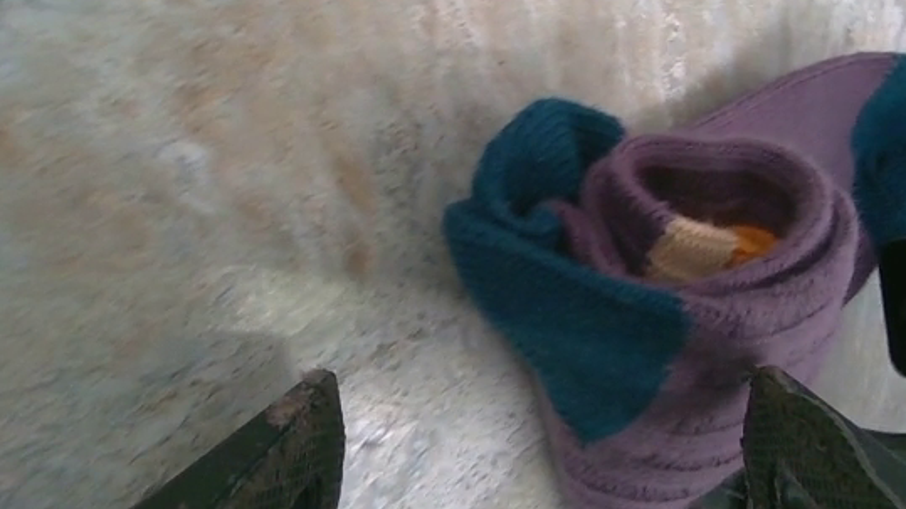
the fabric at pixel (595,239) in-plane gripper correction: Right 0.009 metres, then up 0.011 metres
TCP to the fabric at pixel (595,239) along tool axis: 0.027 metres
